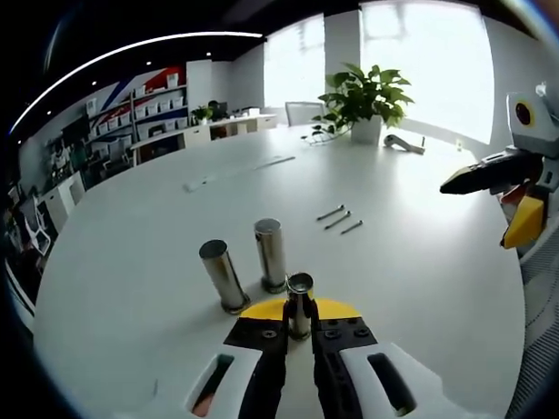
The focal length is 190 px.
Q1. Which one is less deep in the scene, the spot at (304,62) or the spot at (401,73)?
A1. spot at (401,73)

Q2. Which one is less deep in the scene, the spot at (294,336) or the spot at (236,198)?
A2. spot at (294,336)

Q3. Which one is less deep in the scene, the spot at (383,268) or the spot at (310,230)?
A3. spot at (383,268)

